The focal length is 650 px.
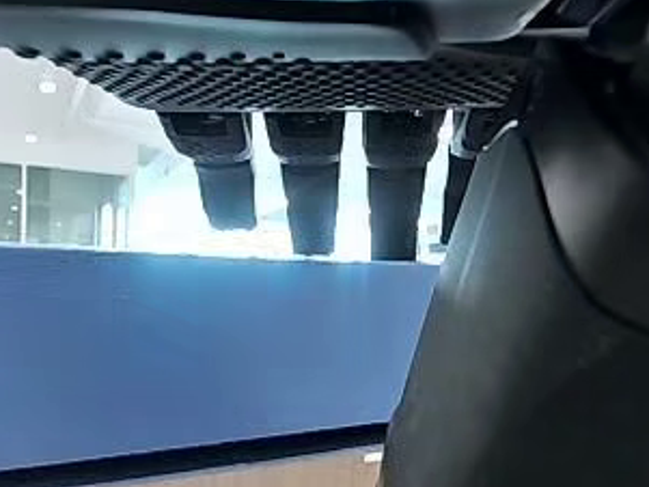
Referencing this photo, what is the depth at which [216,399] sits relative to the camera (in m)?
0.12

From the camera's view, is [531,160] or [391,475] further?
[391,475]

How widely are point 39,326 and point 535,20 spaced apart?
0.293 feet

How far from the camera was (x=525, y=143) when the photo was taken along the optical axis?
0.06m

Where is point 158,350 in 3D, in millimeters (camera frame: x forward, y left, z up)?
(117, 29, -19)

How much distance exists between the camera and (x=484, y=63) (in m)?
0.08

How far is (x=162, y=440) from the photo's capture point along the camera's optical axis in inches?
4.55

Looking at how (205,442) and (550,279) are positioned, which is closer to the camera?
(550,279)

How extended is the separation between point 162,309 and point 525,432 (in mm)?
72

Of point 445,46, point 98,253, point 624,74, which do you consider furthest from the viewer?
point 98,253

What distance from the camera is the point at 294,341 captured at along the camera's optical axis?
0.13 meters

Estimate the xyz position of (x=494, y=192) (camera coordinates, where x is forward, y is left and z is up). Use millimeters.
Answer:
(62, -16, 5)

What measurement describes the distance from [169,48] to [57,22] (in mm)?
13

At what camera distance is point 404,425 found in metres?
0.08

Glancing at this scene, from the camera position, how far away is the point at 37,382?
0.11 m

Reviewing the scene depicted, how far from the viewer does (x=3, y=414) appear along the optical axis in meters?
0.11

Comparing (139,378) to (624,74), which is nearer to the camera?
(624,74)

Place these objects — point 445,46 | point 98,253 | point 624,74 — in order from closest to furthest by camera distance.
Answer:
point 624,74
point 445,46
point 98,253

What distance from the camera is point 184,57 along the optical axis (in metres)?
0.08

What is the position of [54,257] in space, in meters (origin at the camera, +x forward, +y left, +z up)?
(0.111, 0.044, -0.002)

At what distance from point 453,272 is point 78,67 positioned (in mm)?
49

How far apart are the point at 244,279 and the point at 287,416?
1.09 inches
